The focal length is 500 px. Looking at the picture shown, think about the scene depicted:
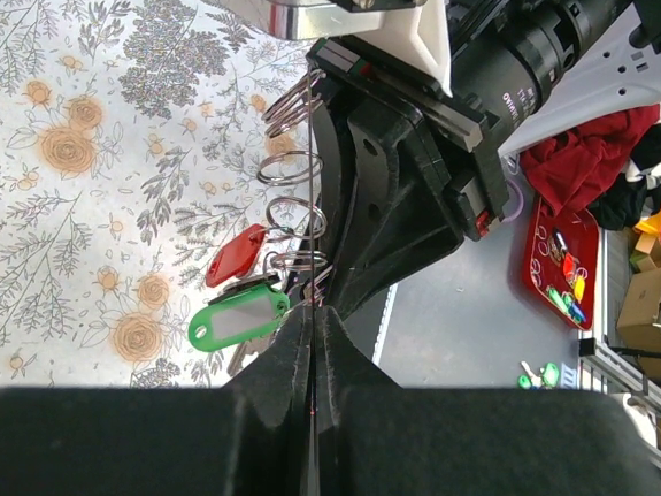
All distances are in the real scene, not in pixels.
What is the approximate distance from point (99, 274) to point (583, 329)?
72.1 cm

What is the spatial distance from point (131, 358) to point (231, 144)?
239mm

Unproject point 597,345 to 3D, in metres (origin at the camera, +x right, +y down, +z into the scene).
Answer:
(0.421, 0.155, 0.781)

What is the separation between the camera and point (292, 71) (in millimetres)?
600

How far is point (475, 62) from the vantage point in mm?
187

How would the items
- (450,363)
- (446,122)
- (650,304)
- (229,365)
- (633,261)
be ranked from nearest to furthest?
(446,122), (229,365), (450,363), (650,304), (633,261)

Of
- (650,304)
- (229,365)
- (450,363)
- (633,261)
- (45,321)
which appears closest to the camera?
(45,321)

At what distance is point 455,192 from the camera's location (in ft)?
0.65

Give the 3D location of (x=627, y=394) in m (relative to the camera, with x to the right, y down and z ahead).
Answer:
(0.489, 0.241, 0.814)

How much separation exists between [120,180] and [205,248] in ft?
0.32

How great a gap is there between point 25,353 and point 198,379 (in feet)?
0.44

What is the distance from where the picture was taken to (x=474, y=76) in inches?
7.33

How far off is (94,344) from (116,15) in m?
0.32

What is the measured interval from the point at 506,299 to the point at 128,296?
0.52 meters

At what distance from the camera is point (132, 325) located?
1.349 feet

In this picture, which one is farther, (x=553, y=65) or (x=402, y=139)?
(x=553, y=65)

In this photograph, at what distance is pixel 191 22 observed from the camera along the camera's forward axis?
534mm

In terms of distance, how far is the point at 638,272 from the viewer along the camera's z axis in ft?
9.41

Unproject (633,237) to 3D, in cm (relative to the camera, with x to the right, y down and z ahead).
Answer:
(185.4, -6.3, 302.0)

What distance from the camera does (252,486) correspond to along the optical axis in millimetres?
42

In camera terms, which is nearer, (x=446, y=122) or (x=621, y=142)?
(x=446, y=122)

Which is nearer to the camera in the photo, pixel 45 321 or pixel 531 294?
pixel 45 321

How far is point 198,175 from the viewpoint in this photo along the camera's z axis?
48.7cm
